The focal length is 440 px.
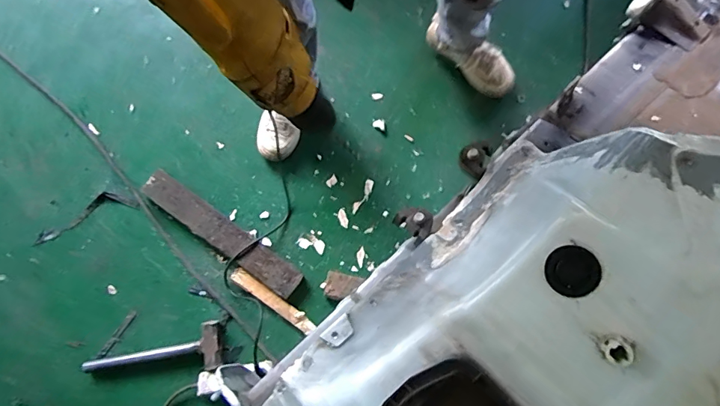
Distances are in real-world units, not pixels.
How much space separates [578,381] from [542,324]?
3.9 centimetres

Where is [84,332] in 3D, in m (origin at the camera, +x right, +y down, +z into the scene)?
(-0.688, 0.323, 1.092)

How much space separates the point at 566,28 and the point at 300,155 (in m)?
0.859

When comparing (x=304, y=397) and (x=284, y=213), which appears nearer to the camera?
(x=304, y=397)

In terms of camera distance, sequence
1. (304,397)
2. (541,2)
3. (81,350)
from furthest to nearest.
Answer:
(541,2) → (81,350) → (304,397)

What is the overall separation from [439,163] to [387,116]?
0.188 meters

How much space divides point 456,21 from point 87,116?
97.4 cm

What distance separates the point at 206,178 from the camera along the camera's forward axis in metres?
1.132

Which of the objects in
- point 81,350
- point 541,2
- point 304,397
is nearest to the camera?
point 304,397

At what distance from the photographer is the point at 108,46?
1186 millimetres

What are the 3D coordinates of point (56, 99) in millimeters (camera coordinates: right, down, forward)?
(-811, -277, 1165)

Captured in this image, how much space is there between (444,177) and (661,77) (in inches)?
22.05

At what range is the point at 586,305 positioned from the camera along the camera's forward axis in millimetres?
281

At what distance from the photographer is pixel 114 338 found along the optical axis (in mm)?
1086

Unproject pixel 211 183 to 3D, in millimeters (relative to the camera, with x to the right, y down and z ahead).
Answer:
(-384, -49, 1127)

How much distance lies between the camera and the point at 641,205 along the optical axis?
28.2 centimetres

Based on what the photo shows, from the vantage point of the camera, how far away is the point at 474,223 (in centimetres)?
41.3

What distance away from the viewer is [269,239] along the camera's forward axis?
111.5 centimetres

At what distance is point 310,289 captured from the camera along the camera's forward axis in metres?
1.098

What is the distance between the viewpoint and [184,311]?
3.564 ft

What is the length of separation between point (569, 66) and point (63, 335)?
1.519 m

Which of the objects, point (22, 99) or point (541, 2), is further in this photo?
point (541, 2)
